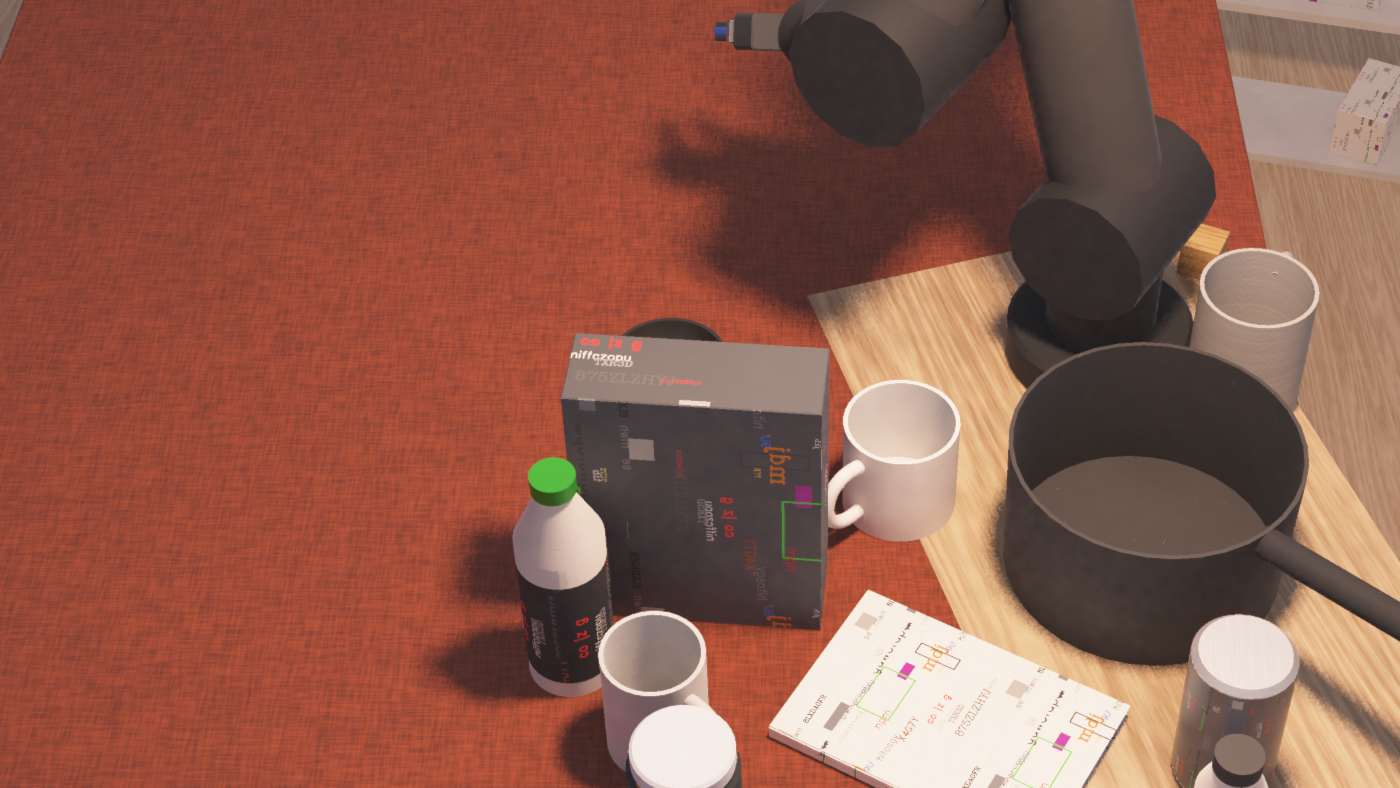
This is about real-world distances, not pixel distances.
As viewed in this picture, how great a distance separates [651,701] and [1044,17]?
52.7cm

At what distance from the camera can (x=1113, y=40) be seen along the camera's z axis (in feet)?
5.304

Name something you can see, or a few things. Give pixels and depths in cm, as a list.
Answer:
- book (943, 709): 159.1 cm
- pot (1159, 490): 173.0 cm

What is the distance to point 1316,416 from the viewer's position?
2.889m

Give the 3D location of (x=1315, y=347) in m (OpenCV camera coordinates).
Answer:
(0.765, -0.058, 2.971)

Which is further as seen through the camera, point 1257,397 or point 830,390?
point 830,390

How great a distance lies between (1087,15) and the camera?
1.599 metres

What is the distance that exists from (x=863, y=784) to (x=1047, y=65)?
0.501 metres

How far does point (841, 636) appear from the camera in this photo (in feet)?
5.370

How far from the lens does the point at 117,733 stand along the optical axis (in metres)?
1.613

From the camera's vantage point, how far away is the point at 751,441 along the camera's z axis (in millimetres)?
1526

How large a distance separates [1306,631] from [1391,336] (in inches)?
56.37

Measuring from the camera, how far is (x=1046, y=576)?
63.44 inches

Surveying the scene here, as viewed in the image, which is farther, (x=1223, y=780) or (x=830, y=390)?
(x=830, y=390)

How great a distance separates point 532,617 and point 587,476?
0.328 feet

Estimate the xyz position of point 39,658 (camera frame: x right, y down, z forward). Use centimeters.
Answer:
(-45.9, 18.4, 166.0)

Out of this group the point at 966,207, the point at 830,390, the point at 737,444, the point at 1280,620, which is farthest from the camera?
the point at 966,207

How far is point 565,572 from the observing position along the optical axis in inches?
60.23
